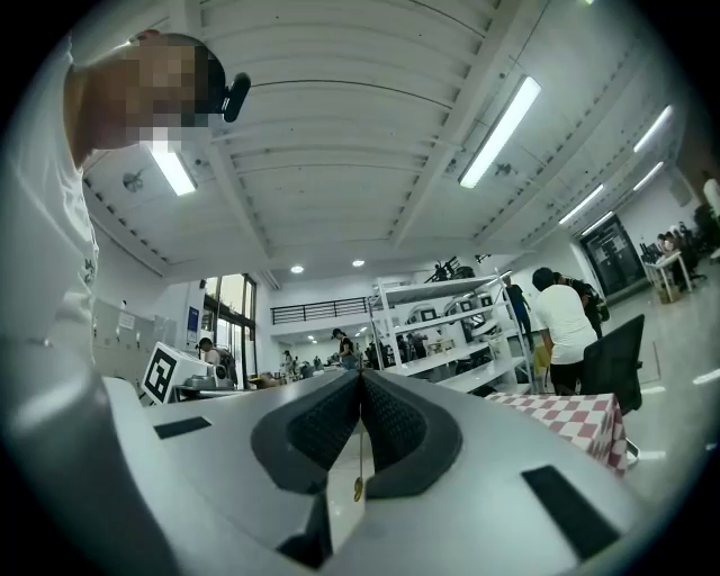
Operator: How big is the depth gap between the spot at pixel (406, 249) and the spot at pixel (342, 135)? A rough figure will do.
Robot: 1.6 meters
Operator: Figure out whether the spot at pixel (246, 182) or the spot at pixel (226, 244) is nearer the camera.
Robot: the spot at pixel (246, 182)
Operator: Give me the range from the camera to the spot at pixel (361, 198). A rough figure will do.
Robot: 1.9 meters
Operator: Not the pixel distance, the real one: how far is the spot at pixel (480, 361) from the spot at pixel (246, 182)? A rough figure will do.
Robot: 4.0 meters
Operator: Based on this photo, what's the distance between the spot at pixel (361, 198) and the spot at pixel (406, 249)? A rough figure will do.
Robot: 1.2 meters
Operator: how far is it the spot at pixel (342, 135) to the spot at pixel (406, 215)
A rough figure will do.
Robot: 1.2 meters
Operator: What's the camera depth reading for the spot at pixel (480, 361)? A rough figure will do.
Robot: 2.4 meters
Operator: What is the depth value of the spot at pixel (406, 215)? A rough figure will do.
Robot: 2.1 meters
